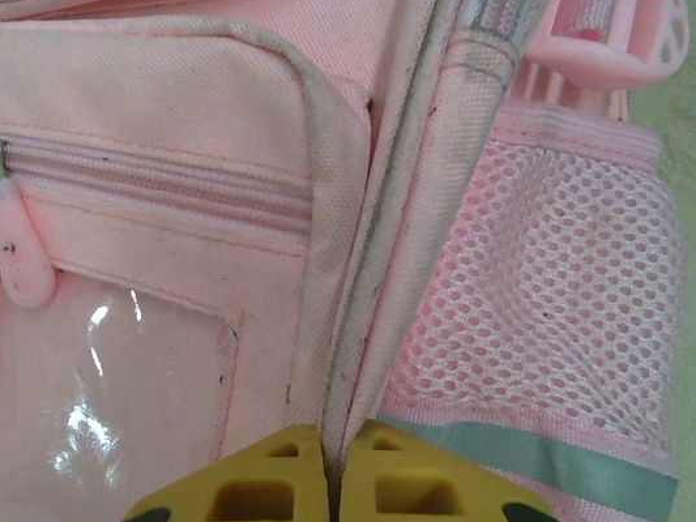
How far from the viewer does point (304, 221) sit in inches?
3.76

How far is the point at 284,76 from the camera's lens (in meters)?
0.093

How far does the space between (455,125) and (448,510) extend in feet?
0.197

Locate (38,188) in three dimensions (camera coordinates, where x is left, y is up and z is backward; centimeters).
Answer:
(7.4, 1.7, -11.7)

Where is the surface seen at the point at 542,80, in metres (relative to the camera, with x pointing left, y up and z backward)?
(-0.044, 0.041, -0.116)

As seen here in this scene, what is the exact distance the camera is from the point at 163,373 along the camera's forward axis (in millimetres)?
109

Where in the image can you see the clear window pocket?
[85, 407]

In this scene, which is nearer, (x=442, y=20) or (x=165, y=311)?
(x=442, y=20)

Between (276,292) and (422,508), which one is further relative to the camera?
(276,292)

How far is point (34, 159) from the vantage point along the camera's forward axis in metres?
0.117

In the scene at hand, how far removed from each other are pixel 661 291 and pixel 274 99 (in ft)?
0.279

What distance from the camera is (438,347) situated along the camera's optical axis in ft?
0.340

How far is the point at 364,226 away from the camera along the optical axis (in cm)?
8.8

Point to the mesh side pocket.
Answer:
(543, 287)

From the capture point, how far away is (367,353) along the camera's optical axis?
8.5 cm

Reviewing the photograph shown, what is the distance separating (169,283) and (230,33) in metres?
0.052

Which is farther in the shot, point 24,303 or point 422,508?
point 24,303

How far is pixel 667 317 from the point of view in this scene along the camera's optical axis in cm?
10.3

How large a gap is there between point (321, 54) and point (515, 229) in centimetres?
5.6
